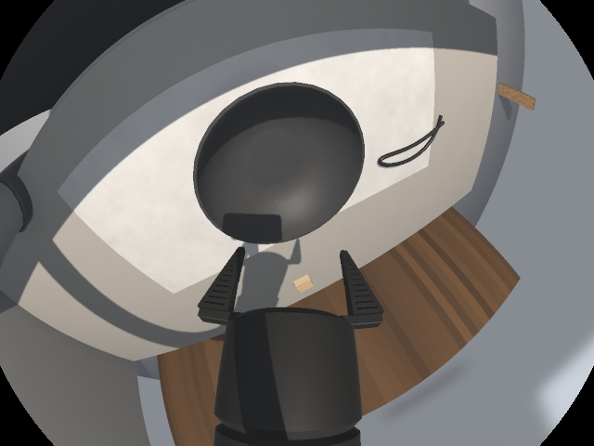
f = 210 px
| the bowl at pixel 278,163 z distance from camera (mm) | 225 |
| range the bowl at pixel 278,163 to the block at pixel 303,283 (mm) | 262 |
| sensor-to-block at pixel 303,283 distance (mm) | 402 |
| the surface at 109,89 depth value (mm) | 101 |
